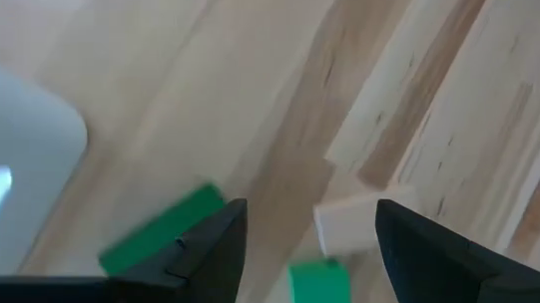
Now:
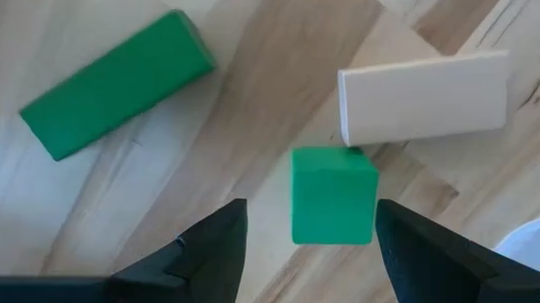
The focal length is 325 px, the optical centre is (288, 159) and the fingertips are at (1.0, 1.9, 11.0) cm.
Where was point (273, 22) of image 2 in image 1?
[269, 181]
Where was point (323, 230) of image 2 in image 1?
out of view
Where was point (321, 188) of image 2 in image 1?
[313, 289]
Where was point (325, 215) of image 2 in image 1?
out of view
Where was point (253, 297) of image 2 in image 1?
out of view
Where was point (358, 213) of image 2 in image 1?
out of view
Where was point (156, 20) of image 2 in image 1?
[197, 190]
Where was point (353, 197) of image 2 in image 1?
[335, 293]
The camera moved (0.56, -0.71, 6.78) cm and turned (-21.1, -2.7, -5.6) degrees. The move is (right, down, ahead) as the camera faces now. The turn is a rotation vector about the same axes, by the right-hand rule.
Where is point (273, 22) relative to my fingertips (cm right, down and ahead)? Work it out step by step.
Match in image 1: (269, 181)
Lens distortion: small
With the camera's turn undone = (269, 181) rotated by (21.1, 2.7, 5.6) degrees = (288, 57)
Disparity in y = 57 − 22 = 35 px
Pixels from centre = 57 − 159 = -102 px
Depth = (focal length × move down − pixels from centre × move ahead) / disparity = (325 × (-0.71) − (-102) × 6.78) / 35 = (-230.75 − (-691.56)) / 35 = 460.81 / 35 = 13.2 cm
Right of the camera = (x − centre x) × depth / focal length = (273 − 288) × 13.2 / 325 = -0.6 cm
Down from the camera = (y − centre y) × depth / focal length = (22 − 159) × 13.2 / 325 = -5.6 cm
Offset = (right, down, depth) − fingertips = (-0.6, -5.6, 13.2) − (1.0, 1.9, 11.0) = (-1.6, -7.5, 2.2) cm
Between the fingers? no
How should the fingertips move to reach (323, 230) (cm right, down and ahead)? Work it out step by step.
Match in image 1: out of view, so can't triangulate
Depth ≈ 11.9 cm
Right of the camera = (x − centre x) × depth / focal length = (323 − 288) × 11.9 / 325 = 1.3 cm
Down from the camera = (y − centre y) × depth / focal length = (230 − 159) × 11.9 / 325 = 2.6 cm
Offset = (right, down, depth) − fingertips = (1.3, 2.6, 11.9) − (1.0, 1.9, 11.0) = (0.3, 0.7, 0.9) cm
Between the fingers? maybe
